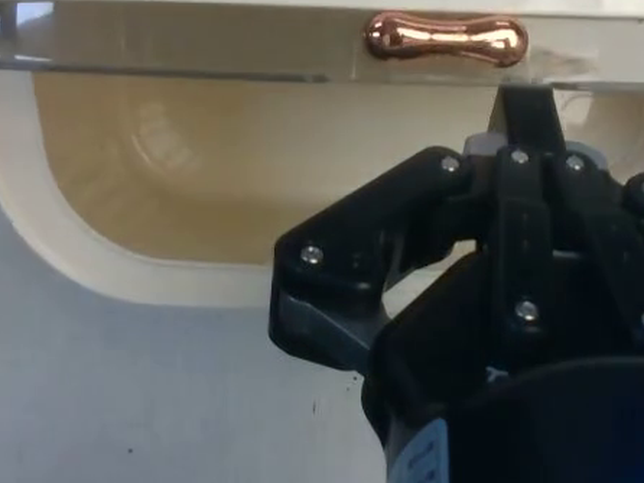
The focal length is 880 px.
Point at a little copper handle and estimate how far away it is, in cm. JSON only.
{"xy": [495, 39], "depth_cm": 24.4}
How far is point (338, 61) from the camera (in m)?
0.247
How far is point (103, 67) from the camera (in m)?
0.248
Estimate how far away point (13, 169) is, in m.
0.369
